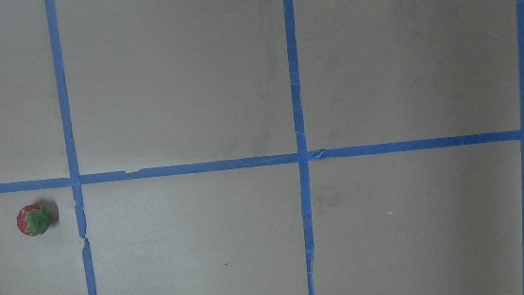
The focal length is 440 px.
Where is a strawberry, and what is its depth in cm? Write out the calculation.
Location: (33, 216)
Edge pixels: (25, 234), (41, 207)
Size in the image = sqrt((41 - 25)^2 + (234 - 207)^2) = 31 px
Actual size: about 3.1 cm
Depth = focal length * actual size / size in the image = 440 * 3.1 / 31 = 44.0 cm
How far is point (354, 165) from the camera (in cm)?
46.8
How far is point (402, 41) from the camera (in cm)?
45.1
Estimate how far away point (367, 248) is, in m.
0.480
